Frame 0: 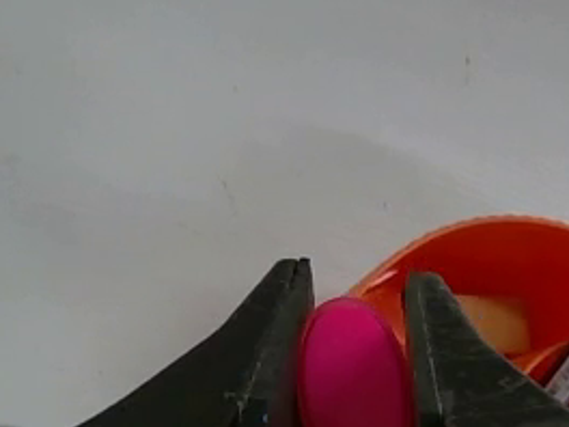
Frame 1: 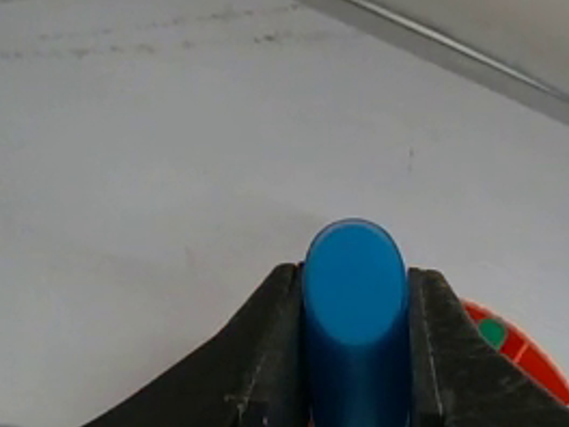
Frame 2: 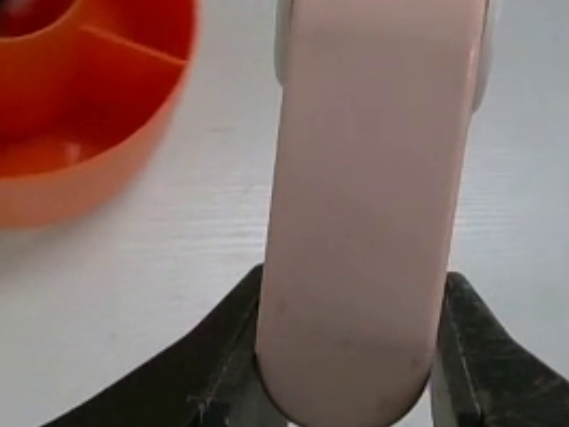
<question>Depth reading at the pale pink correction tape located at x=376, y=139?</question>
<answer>0.093 m</answer>
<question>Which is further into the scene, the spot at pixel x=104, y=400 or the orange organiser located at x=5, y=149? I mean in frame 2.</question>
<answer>the orange organiser located at x=5, y=149</answer>
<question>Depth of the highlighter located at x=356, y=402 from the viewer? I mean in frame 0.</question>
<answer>0.109 m</answer>
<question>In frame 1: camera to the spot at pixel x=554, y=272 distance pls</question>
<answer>0.444 m</answer>
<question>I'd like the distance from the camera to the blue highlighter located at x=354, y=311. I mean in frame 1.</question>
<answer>0.120 m</answer>
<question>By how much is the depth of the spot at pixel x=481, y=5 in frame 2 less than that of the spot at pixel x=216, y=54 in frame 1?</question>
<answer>0.349 m</answer>
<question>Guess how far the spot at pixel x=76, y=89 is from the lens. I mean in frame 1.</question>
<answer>0.411 m</answer>
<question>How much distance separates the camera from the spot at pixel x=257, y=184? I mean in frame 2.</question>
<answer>0.433 m</answer>
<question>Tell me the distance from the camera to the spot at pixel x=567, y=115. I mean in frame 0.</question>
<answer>0.389 m</answer>
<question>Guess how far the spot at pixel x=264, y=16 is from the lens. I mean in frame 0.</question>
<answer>0.363 m</answer>
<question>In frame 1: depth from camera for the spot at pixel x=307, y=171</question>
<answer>0.427 m</answer>
